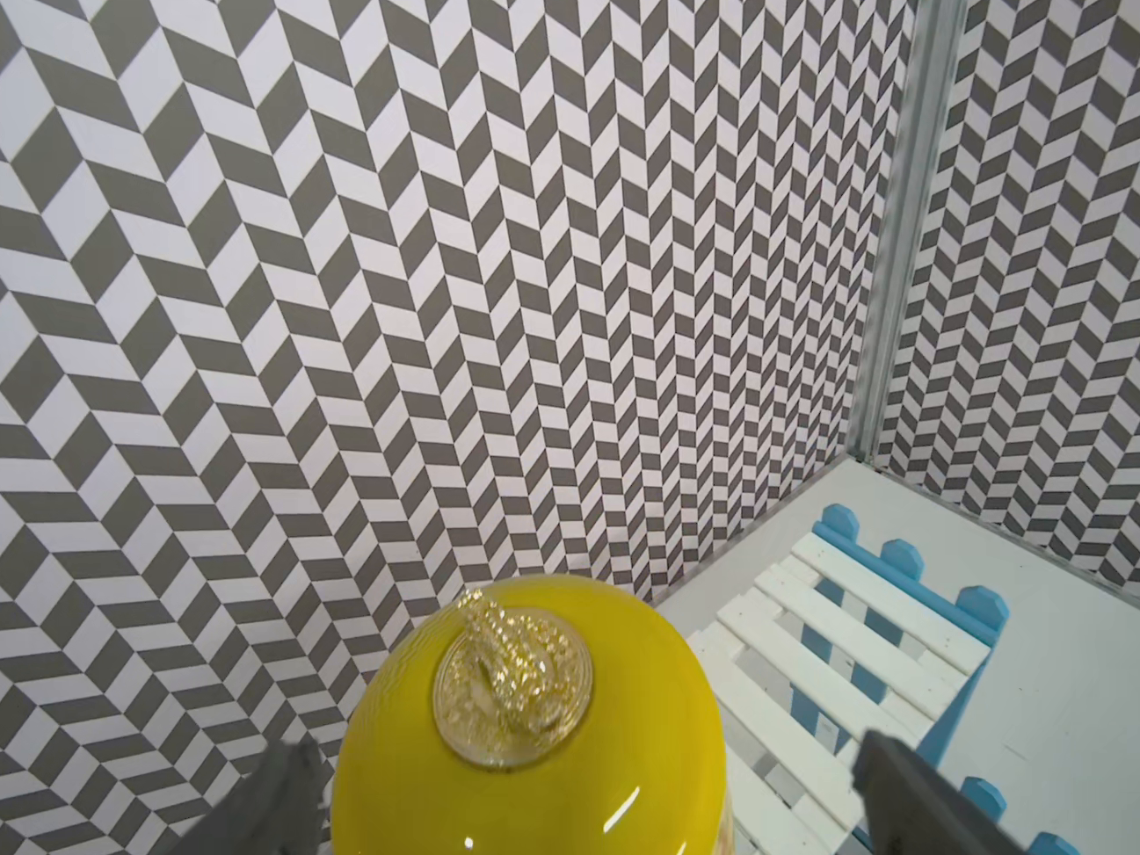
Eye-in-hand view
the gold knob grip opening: 4.6 cm
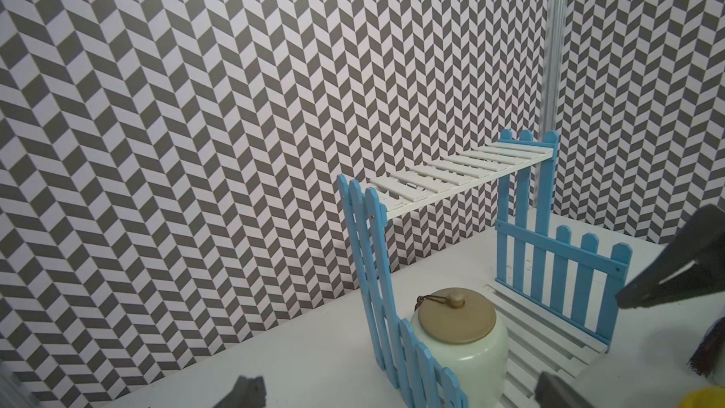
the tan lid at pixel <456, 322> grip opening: 6.8 cm
